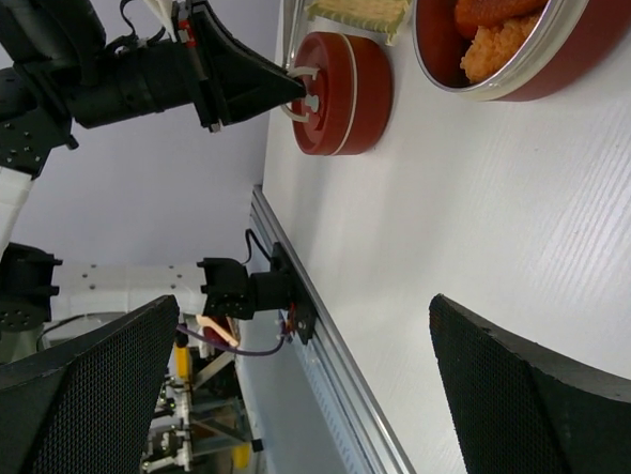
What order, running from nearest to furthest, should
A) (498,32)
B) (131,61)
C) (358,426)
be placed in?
1. (498,32)
2. (131,61)
3. (358,426)

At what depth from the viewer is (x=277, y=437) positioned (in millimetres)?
852

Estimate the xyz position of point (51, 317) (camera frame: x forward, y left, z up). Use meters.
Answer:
(0.511, 0.328, -0.100)

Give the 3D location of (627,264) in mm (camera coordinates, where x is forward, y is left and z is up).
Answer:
(204, -153, -14)

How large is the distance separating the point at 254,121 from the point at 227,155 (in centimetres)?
8.8

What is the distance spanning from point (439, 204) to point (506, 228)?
0.233 feet

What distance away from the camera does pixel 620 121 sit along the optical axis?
204mm

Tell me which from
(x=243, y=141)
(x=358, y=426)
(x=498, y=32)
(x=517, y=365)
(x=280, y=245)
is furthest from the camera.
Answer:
(x=243, y=141)

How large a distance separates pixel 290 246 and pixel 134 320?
58.9cm

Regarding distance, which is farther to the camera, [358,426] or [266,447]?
[266,447]

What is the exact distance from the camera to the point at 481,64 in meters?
0.228

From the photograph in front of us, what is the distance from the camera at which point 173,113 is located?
778 millimetres

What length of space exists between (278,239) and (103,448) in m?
0.657

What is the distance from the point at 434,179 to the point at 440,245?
0.054 m

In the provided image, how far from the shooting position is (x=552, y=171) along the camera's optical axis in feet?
0.788

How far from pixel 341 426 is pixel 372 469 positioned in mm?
82

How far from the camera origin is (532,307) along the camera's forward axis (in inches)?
10.10

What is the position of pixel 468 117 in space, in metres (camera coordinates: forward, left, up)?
(0.300, -0.109, 0.085)

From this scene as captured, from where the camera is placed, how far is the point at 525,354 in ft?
0.300

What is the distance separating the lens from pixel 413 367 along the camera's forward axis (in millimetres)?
382

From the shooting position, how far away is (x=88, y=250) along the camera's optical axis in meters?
0.861

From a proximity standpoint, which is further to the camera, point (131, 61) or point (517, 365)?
point (131, 61)

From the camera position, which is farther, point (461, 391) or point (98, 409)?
point (461, 391)
